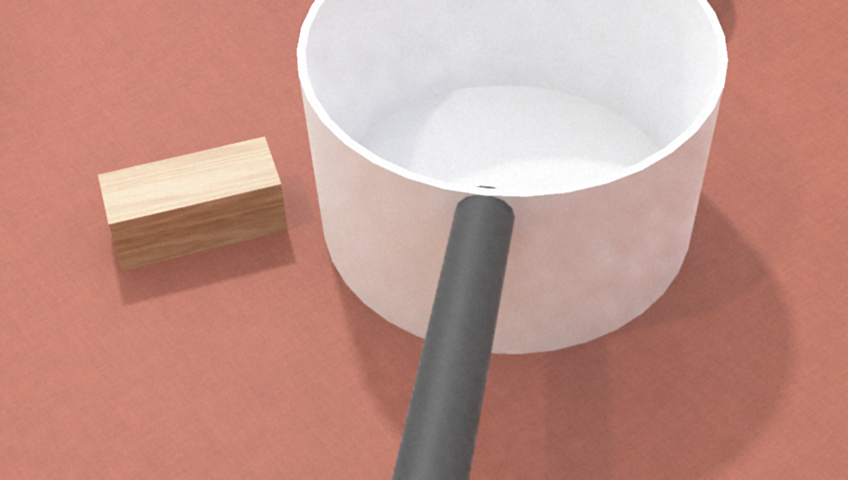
The camera sees the spot at pixel (824, 311) at a depth of 56.6 centimeters.
In the depth comparison of the spot at pixel (274, 77) and the block at pixel (193, 203), the closer one is the block at pixel (193, 203).
The pot at pixel (512, 131) is at a depth of 63.9 centimeters.
As the crow flies, the pot at pixel (512, 131) to the block at pixel (193, 203) is 15.7 centimeters.
